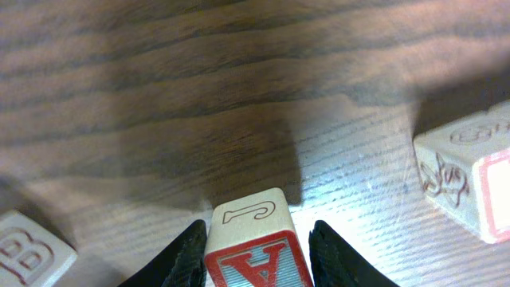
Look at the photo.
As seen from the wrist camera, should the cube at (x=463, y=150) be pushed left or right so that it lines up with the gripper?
left

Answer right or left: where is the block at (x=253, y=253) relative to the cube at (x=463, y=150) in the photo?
left

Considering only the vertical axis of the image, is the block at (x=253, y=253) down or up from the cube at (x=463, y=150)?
down

